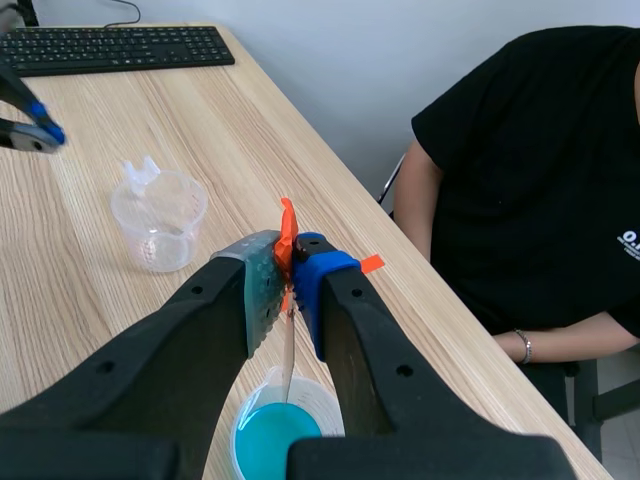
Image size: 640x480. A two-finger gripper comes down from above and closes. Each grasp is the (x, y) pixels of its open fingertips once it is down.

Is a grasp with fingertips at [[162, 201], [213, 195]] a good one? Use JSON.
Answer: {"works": false, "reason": "slips"}

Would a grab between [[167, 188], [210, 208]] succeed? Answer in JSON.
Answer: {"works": false, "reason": "finger_hits_object"}

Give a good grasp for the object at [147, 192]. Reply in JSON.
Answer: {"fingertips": [[116, 258], [148, 229]]}

